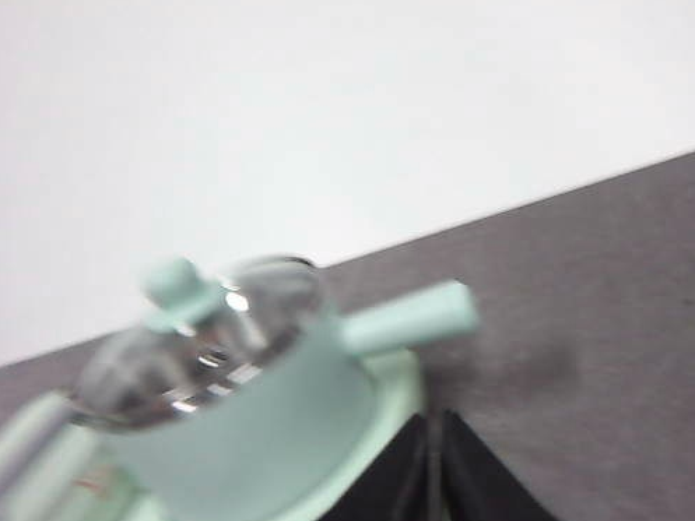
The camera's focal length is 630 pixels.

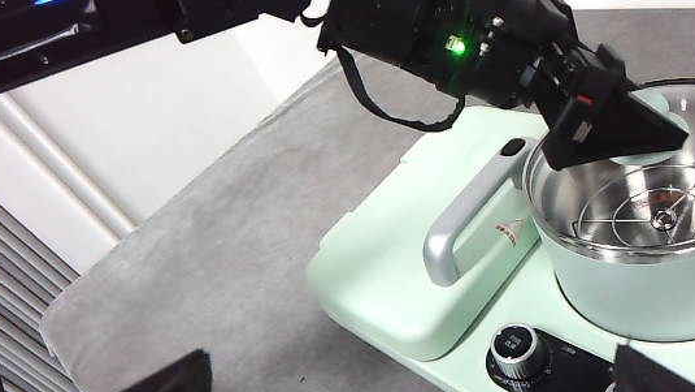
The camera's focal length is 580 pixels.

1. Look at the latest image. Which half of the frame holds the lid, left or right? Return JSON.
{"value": "right"}
